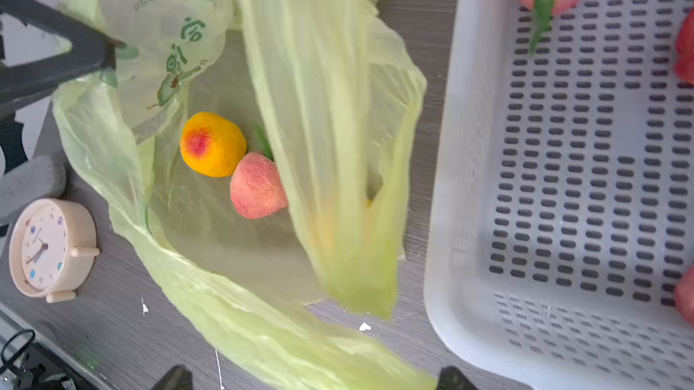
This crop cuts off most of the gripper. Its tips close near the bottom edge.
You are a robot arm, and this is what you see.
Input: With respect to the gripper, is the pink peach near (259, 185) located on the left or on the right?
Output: Left, no doubt.
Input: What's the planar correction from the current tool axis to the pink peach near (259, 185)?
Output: The gripper should go 6 centimeters left and 3 centimeters down.
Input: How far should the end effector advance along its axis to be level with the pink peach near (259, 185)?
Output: It's 20 centimeters.
